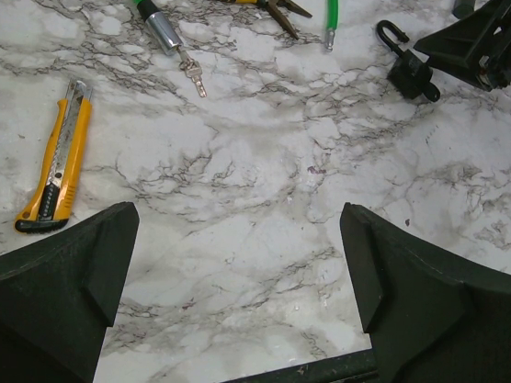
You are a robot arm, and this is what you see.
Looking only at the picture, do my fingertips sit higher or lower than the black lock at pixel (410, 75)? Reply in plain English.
The fingertips are lower in the picture.
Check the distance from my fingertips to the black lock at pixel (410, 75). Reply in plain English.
The black lock at pixel (410, 75) is located 415 mm from the end effector's fingertips.
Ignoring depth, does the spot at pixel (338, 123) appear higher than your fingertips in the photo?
Yes.
